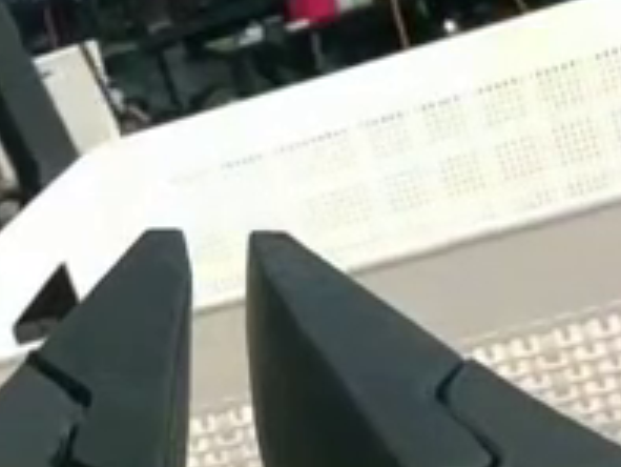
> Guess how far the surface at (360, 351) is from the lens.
8.0 centimetres
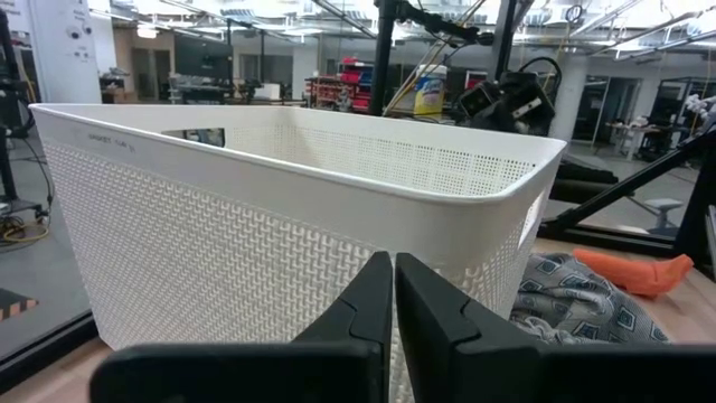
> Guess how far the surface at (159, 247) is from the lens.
20.8 centimetres
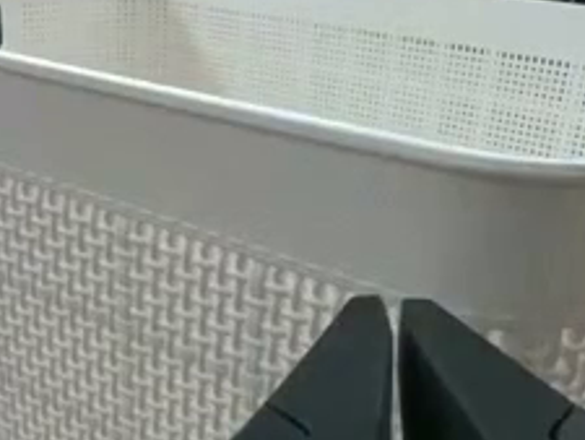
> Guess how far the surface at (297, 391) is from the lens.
7.8 centimetres
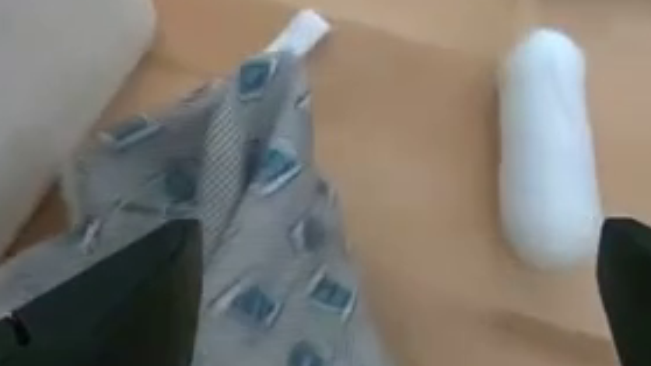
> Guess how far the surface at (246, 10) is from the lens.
29.6 centimetres
